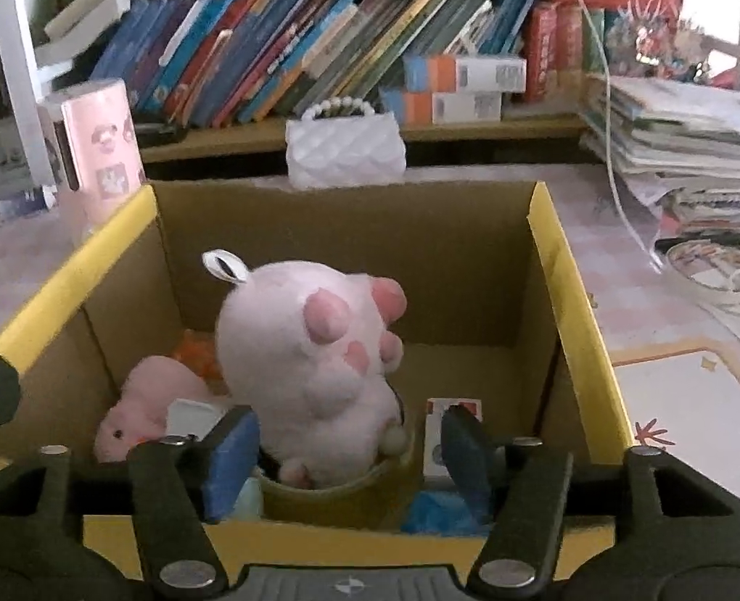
<question>From the camera, how far is point (643, 459)?</question>
<answer>8.4 centimeters.</answer>
<question>In the actual world, point (512, 7) is how far from the cup at (337, 492)?</question>
<answer>63.3 centimeters.</answer>
<question>Figure out whether the cup at (337, 492) or point (379, 122) is nearer the camera.</question>
<answer>The cup at (337, 492).</answer>
<question>How far back from the lens is point (152, 206)?</question>
<answer>31.3 centimeters.</answer>
<question>Check the photo: how much farther is point (512, 7) than point (513, 211)?</question>
<answer>31.5 centimeters.</answer>
<question>In terms of depth, which comes first from the camera: point (556, 275) or point (426, 245)?</question>
<answer>Point (556, 275).</answer>
